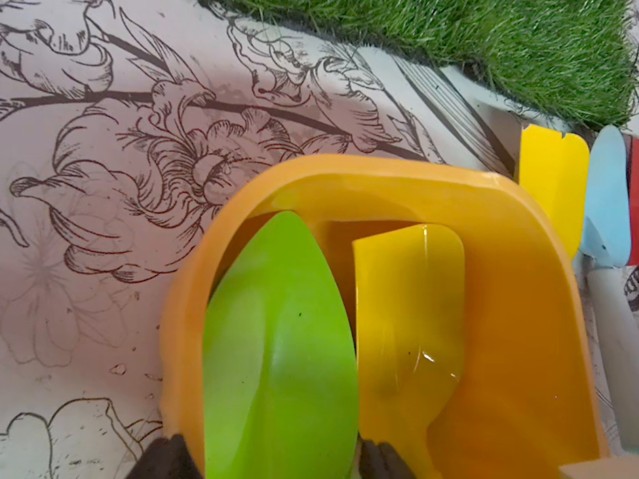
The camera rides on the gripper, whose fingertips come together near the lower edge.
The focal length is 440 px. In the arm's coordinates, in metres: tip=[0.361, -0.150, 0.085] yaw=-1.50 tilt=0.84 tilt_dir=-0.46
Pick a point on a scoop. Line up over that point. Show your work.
Scoop: pixel (280, 358)
Spot straight below the gripper: (232, 441)
Offset right in the picture ≈ 0.012 m
Offset up in the picture ≈ 0.019 m
Picture right, in the arm's axes = (cos(yaw), sin(yaw)) = (cos(-1.50), sin(-1.50)) = (0.071, -0.997)
Picture up, in the arm's axes = (-sin(yaw), cos(yaw)) = (0.997, 0.071)
Move = offset right · picture right + offset up · picture up = 0.012 · (0.071, -0.997) + 0.019 · (0.997, 0.071) = (0.020, -0.011) m
New position = tip + move = (0.361, -0.150) + (0.020, -0.011) = (0.381, -0.161) m
Distance to move = √(0.020² + (-0.011)²) = 0.023 m
Lined up before moving (within 0.02 m)? 0.023 ≥ 0.02, so no
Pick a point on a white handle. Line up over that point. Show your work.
White handle: pixel (612, 301)
Spot straight below the gripper: (232, 441)
Offset right in the picture ≈ 0.277 m
Offset up in the picture ≈ 0.042 m
Picture right, in the arm's axes = (cos(yaw), sin(yaw)) = (cos(-1.50), sin(-1.50)) = (0.071, -0.997)
Picture up, in the arm's axes = (-sin(yaw), cos(yaw)) = (0.997, 0.071)
Move = offset right · picture right + offset up · picture up = 0.277 · (0.071, -0.997) + 0.042 · (0.997, 0.071) = (0.062, -0.273) m
New position = tip + move = (0.361, -0.150) + (0.062, -0.273) = (0.423, -0.423) m
Distance to move = √(0.062² + (-0.273)²) = 0.280 m
Lined up before moving (within 0.02 m)? 0.280 ≥ 0.02, so no
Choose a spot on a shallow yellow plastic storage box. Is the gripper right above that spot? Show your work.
Shallow yellow plastic storage box: pixel (516, 424)
Spot straight below the gripper: (232, 441)
Offset right in the picture ≈ 0.122 m
Offset up in the picture ≈ -0.009 m, after correcting for the viewing angle (in raw pixels, the point is above the landing spot)
Picture right, in the arm's axes = (cos(yaw), sin(yaw)) = (cos(-1.50), sin(-1.50)) = (0.071, -0.997)
Picture up, in the arm's axes = (-sin(yaw), cos(yaw)) = (0.997, 0.071)
Move = offset right · picture right + offset up · picture up = 0.122 · (0.071, -0.997) + (-0.009) · (0.997, 0.071) = (0.000, -0.122) m
New position = tip + move = (0.361, -0.150) + (0.000, -0.122) = (0.361, -0.272) m
Distance to move = √(0.000² + (-0.122)²) = 0.122 m
Lined up (within 0.02 m)? 0.122 ≥ 0.02, so no
